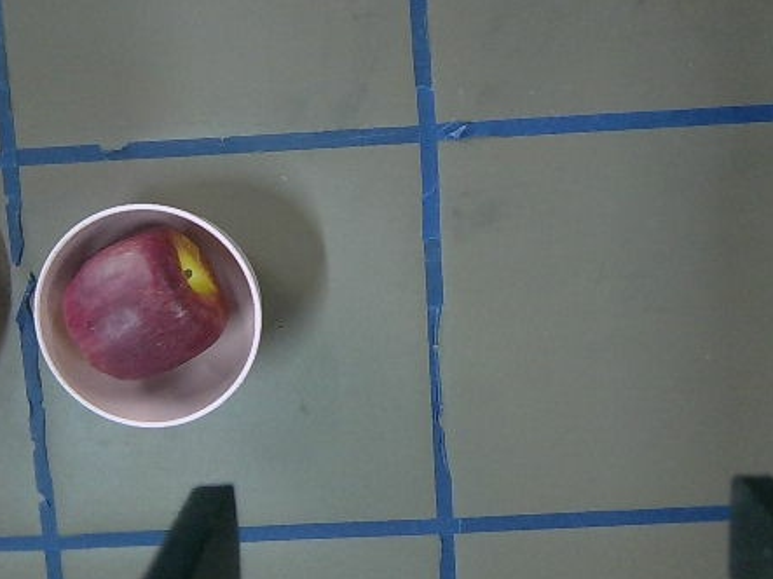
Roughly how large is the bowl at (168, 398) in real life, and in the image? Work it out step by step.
Real size ≈ 11.7 cm
Opposite edges: (35, 315), (260, 315)
Size in the image = 260 - 35 = 225 px
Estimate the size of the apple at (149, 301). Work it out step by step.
Real size ≈ 7.7 cm
Opposite edges: (73, 340), (212, 271)
Size in the image = √((212 - 73)² + (340 - 271)²) = 155 px
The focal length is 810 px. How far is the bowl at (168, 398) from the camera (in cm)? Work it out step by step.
Distance = focal length × real size / size in the image = 810 × 11.7 / 225 = 42.1 cm
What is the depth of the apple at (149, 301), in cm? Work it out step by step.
Distance = focal length × real size / size in the image = 810 × 7.7 / 155 = 40.2 cm
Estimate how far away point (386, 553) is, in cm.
49.3
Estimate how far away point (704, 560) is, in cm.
49.0
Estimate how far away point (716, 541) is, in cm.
48.8
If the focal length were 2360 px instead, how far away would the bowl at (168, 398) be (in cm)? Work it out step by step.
Distance = focal length × real size / size in the image = 2360 × 11.7 / 225 = 122.7 cm
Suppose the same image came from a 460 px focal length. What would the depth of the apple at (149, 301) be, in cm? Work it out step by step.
Distance = focal length × real size / size in the image = 460 × 7.7 / 155 = 22.9 cm
